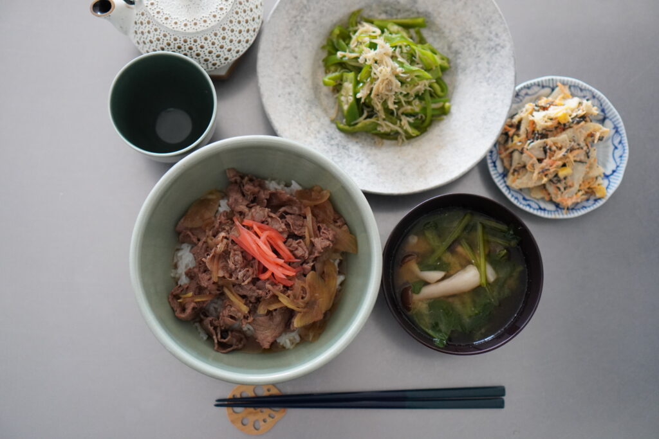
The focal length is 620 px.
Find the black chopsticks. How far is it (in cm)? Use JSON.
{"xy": [381, 400], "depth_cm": 48.1}
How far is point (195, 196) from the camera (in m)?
0.43
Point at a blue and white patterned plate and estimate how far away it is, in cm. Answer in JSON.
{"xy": [604, 148], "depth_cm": 49.5}
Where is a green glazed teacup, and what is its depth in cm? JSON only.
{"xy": [163, 106], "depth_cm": 48.4}
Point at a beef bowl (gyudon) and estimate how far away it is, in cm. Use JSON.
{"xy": [255, 259], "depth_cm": 40.2}
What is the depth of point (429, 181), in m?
0.46
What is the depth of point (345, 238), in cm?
41.4
